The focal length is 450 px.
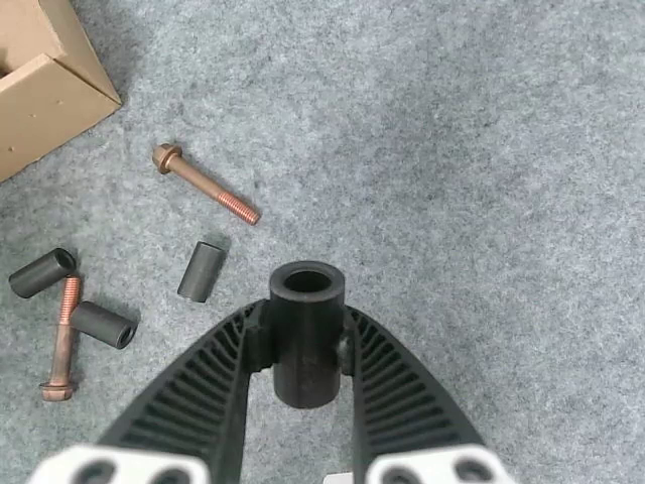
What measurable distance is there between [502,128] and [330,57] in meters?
0.117

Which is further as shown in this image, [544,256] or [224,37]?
[224,37]

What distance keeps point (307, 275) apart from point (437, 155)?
0.175 m

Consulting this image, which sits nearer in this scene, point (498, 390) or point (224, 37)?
point (498, 390)

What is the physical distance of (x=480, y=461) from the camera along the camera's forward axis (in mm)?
75

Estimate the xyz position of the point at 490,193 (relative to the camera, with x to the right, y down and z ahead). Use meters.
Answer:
(0.096, -0.030, 0.275)

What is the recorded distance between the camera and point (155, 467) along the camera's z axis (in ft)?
0.246

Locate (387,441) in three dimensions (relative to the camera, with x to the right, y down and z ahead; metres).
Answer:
(0.010, 0.036, 0.084)

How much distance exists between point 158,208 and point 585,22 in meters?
0.290

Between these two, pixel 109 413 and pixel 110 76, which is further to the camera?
pixel 110 76

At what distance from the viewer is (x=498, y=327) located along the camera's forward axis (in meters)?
0.268

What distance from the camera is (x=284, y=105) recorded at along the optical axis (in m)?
0.291

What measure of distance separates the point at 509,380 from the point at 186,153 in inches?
9.50

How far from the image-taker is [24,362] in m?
0.290

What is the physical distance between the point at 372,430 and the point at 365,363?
2.2 cm

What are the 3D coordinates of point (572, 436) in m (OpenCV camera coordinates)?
(0.137, 0.110, 0.259)

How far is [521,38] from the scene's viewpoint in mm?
282

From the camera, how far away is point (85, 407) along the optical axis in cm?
28.4

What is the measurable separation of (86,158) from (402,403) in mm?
285

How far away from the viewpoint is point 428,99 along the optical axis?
284 mm

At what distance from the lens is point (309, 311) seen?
11.8 cm
